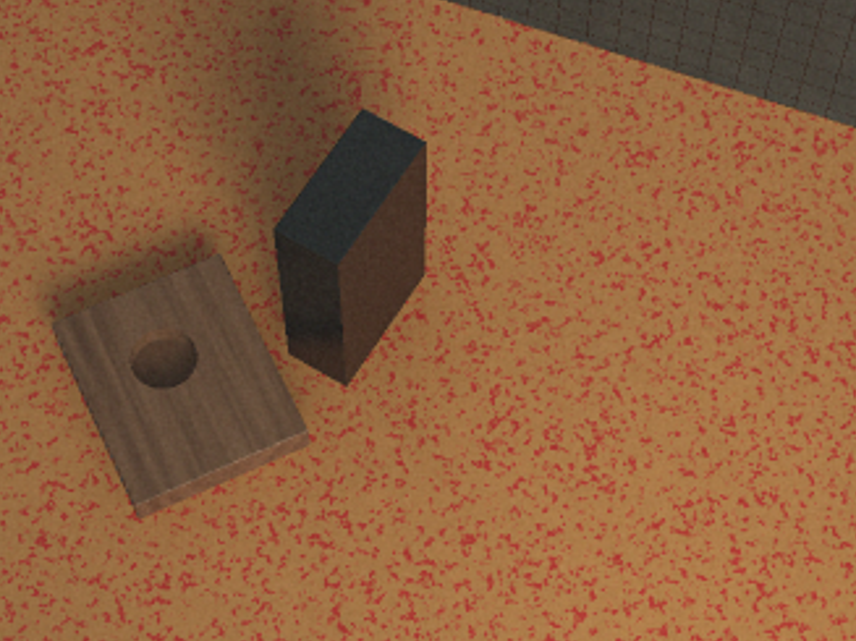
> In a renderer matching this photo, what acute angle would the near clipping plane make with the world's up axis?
64 deg
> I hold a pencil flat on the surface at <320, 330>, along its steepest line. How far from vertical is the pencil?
0 deg
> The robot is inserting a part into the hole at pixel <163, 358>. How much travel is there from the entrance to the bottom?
1.0 cm
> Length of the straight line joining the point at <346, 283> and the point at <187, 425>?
10.6 cm
